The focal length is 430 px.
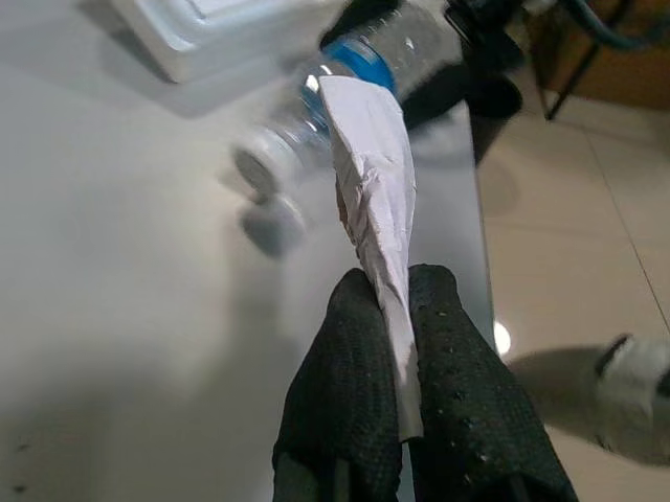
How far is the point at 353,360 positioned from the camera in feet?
0.21

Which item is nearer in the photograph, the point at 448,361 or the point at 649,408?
the point at 448,361

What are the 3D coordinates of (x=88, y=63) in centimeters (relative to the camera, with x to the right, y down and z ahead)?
(-14.9, -11.2, 25.1)

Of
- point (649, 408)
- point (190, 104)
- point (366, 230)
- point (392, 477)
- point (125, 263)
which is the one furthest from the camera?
point (649, 408)

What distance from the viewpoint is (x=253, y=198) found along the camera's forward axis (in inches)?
8.67

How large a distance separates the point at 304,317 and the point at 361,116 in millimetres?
104

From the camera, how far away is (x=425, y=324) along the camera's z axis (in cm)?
6.9

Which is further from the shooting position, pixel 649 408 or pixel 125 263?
pixel 649 408

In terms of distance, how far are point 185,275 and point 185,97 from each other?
0.382ft

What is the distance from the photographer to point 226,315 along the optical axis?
0.18 meters

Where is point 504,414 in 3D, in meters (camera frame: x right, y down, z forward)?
(0.022, 0.022, 0.057)

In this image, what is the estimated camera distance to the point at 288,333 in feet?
0.61

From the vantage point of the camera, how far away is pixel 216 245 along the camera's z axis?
203mm

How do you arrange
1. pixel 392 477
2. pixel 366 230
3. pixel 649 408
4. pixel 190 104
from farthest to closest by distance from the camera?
pixel 649 408
pixel 190 104
pixel 366 230
pixel 392 477

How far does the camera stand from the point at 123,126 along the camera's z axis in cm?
23.0

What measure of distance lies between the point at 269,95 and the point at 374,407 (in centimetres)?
23.7

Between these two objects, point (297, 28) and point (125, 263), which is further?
point (297, 28)

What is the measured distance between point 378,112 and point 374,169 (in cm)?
2.9

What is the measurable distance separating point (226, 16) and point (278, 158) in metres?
0.10

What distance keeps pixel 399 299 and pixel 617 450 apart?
0.40 m

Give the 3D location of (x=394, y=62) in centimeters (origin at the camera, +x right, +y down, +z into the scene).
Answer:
(2.8, -9.8, 22.0)

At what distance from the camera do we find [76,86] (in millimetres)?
240

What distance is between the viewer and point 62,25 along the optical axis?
0.27 meters
